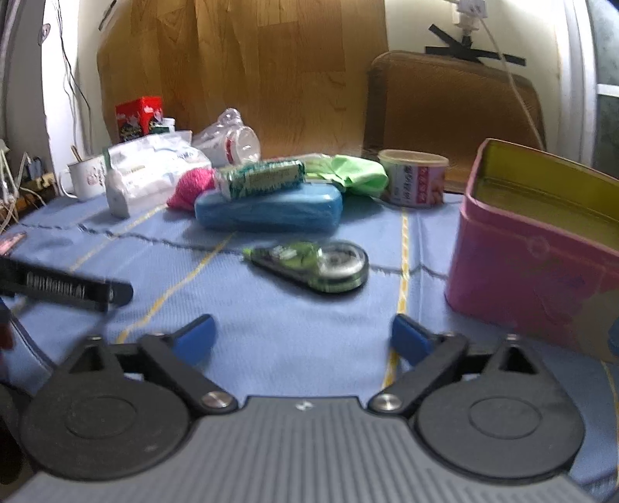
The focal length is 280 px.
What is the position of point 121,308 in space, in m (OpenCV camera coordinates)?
(-0.130, 0.043, 0.176)

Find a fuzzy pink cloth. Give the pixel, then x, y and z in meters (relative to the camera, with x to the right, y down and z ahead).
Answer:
(192, 188), at (-0.123, -0.068, 0.304)

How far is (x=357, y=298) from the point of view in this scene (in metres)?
0.178

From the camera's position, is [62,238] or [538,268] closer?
[538,268]

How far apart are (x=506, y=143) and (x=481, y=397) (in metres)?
0.401

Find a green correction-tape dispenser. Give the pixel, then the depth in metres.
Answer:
[313,265], 0.188 metres

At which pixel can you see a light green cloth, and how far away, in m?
(358, 174), 0.277 m

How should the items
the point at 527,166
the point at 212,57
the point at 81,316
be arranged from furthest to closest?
the point at 212,57 → the point at 527,166 → the point at 81,316

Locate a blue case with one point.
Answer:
(269, 209)

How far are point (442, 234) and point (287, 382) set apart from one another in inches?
7.58

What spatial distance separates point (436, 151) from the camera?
1.516 ft

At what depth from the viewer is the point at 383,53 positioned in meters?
0.446

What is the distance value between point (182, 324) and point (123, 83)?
2.459ft

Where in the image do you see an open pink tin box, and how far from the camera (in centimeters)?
(542, 255), 11.0 centimeters

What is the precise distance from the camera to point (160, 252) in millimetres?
244

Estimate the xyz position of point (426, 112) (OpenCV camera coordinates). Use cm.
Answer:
(22.8, -24.9, 44.7)

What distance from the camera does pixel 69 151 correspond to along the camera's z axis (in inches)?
25.66

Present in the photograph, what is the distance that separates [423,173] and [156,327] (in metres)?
0.284

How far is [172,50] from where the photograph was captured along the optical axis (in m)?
0.519

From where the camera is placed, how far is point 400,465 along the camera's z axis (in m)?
0.037

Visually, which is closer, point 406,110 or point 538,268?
point 538,268

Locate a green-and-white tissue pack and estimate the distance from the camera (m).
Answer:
[259,178], 0.239 m

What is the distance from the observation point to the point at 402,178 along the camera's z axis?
29.2 centimetres
